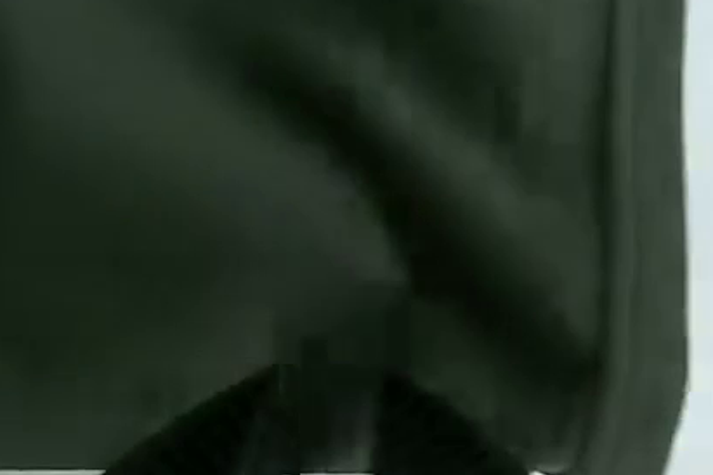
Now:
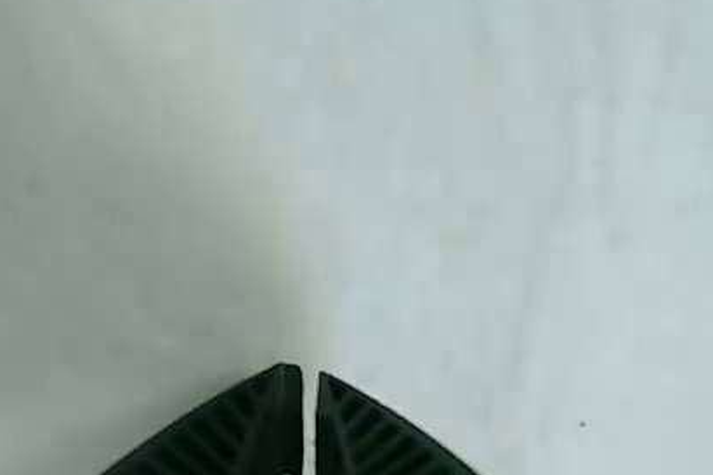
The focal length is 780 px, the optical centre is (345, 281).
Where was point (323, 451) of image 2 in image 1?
on the gripper
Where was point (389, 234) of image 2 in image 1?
out of view
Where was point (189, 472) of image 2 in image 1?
on the gripper
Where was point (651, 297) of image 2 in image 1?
out of view
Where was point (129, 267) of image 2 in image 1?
out of view
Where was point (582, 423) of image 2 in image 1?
out of view
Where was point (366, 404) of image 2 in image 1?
on the gripper
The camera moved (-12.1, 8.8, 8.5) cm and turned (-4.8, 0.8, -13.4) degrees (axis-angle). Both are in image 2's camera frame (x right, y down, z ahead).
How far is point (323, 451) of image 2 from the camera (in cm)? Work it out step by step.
In image 1: it moves with the camera, so can't triangulate
Depth by eye ≈ 11.4 cm
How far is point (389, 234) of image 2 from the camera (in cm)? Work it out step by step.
In image 1: out of view, so can't triangulate
Depth by eye ≈ 12.5 cm
